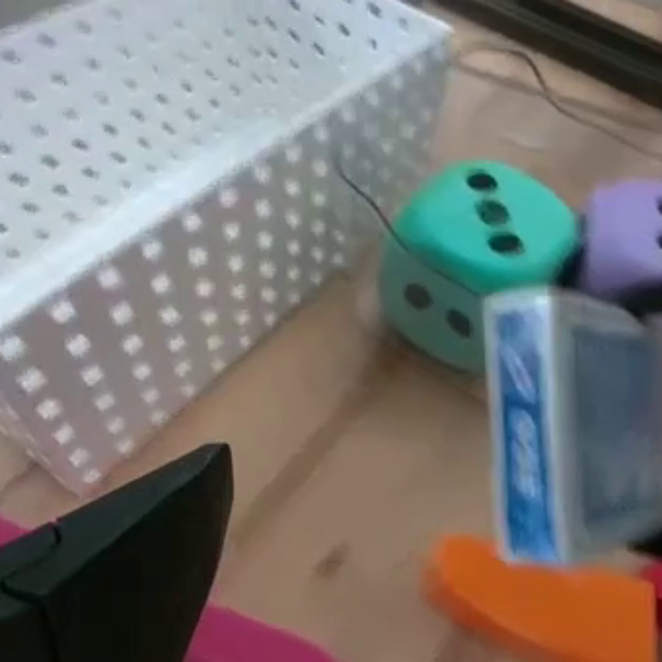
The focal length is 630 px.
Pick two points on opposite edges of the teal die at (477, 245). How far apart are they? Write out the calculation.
Physical size ≈ 10.8 cm
Opposite edges: (403, 335), (532, 180)
Size in the image = sqrt((532 - 403)^2 + (335 - 180)^2) = 202 px
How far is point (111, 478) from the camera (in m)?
0.295
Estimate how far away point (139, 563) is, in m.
0.076
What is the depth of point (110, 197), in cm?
38.2
